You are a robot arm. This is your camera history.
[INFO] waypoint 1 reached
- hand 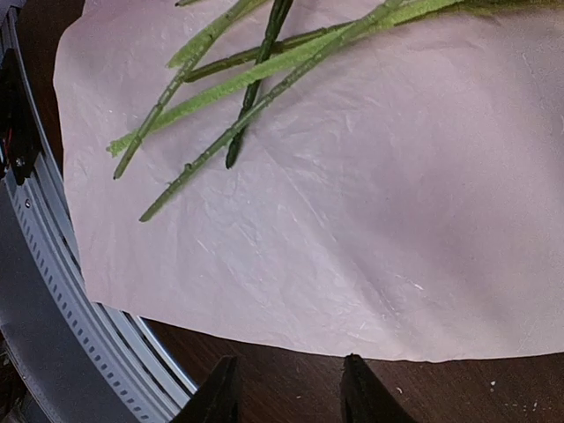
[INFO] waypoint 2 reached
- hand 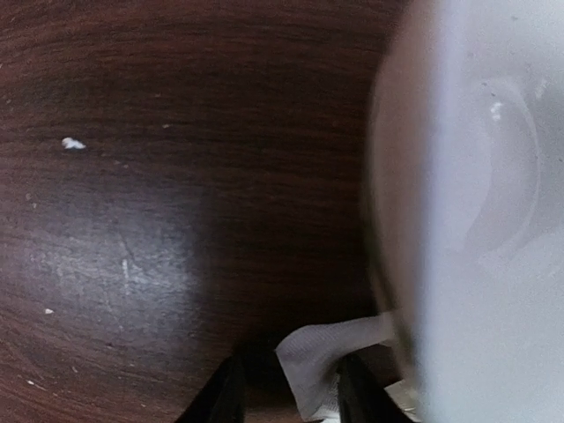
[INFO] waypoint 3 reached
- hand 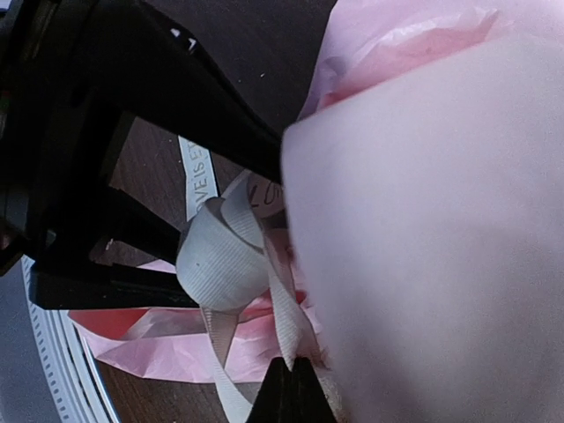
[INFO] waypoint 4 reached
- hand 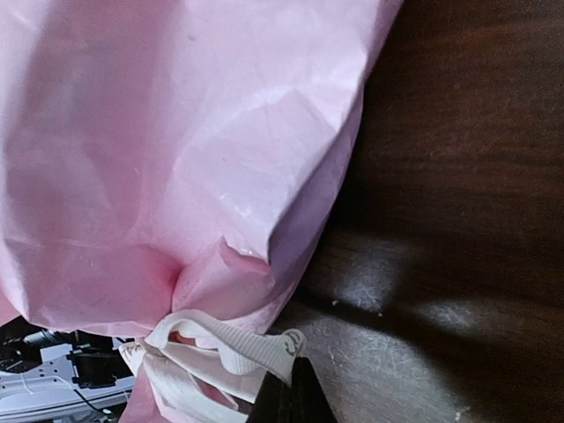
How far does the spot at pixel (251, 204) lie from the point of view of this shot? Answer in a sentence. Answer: The range from the camera to the spot at pixel (251, 204) is 83 millimetres.
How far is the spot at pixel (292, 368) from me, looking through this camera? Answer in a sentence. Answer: The spot at pixel (292, 368) lies at roughly 81 millimetres from the camera.
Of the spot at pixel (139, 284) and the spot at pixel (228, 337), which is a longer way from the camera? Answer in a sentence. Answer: Of the pair the spot at pixel (139, 284) and the spot at pixel (228, 337), the one farther out is the spot at pixel (139, 284).
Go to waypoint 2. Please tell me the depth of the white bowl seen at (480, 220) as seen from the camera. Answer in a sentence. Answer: The white bowl seen at (480, 220) has a depth from the camera of 82 millimetres.
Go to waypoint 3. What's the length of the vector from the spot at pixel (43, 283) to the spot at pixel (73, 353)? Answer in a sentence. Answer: The direct distance between the spot at pixel (43, 283) and the spot at pixel (73, 353) works out to 264 millimetres.
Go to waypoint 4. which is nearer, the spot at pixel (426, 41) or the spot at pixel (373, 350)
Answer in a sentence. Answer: Between the spot at pixel (426, 41) and the spot at pixel (373, 350), the one that comes first in depth is the spot at pixel (426, 41).
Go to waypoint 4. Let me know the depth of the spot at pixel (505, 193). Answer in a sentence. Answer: The photo places the spot at pixel (505, 193) at a depth of 66 millimetres.
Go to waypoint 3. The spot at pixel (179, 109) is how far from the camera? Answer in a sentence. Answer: The spot at pixel (179, 109) has a depth from the camera of 62 millimetres.
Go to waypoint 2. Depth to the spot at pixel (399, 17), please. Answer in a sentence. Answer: Relative to the camera, the spot at pixel (399, 17) sits at a depth of 74 millimetres.
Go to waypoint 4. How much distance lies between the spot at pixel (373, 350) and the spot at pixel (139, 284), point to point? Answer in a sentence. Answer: The spot at pixel (139, 284) lies at a distance from the spot at pixel (373, 350) of about 97 millimetres.
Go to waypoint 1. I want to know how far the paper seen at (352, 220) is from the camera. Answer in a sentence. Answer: The camera is separated from the paper seen at (352, 220) by 148 millimetres.
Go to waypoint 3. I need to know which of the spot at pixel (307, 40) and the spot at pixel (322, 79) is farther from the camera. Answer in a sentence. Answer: As for the spot at pixel (307, 40) and the spot at pixel (322, 79), the farther away is the spot at pixel (307, 40).
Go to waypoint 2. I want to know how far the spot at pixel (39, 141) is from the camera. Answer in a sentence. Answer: Relative to the camera, the spot at pixel (39, 141) sits at a depth of 73 millimetres.
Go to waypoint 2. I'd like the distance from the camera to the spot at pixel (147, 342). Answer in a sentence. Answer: The camera is separated from the spot at pixel (147, 342) by 88 millimetres.
